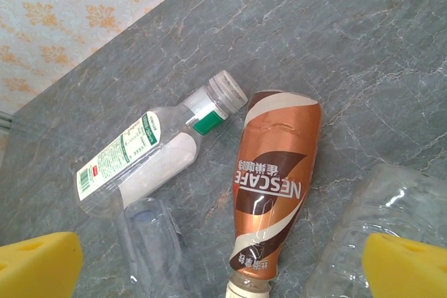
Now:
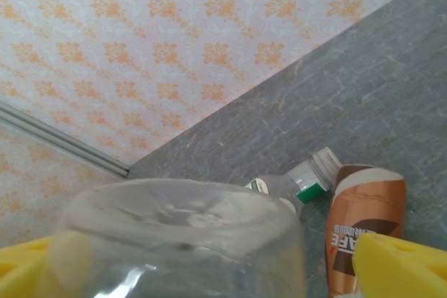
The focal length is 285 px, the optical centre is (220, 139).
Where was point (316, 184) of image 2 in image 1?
[213, 112]
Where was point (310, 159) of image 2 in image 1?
[207, 85]
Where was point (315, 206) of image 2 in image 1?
[215, 137]
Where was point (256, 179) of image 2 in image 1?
[147, 113]
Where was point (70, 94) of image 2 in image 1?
out of view
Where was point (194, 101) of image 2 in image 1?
[79, 28]
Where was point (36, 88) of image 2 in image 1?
out of view
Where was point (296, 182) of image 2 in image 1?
[193, 111]
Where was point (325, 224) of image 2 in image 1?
[225, 155]
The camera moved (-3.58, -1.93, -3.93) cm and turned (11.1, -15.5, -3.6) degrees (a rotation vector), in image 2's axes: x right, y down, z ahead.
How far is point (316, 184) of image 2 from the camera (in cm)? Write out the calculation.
Match in image 1: (213, 112)
Lens distortion: small
Without the rotation = (213, 112) rotated by (-11.1, 15.5, 3.6) degrees = (292, 170)
Parallax in x = 292 - 316 = -24 px
Pixels from centre = 292 - 220 = 72 px
Depth = (focal length · move right - pixels from centre · move ahead) / parallax = (285 · (-3.58) - 72 · (-3.93)) / (-24) = (-1020.3 - (-282.96)) / (-24) = -737.34 / (-24) = 30.7 cm
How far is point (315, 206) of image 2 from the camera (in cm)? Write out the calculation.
Match in image 1: (215, 137)
Lens distortion: small
Without the rotation = (215, 137) rotated by (-11.1, 15.5, 3.6) degrees = (293, 196)
Parallax in x = 293 - 315 = -22 px
Pixels from centre = 293 - 220 = 73 px
Depth = (focal length · move right - pixels from centre · move ahead) / parallax = (285 · (-3.58) - 73 · (-3.93)) / (-22) = (-1020.3 - (-286.89)) / (-22) = -733.41 / (-22) = 33.3 cm
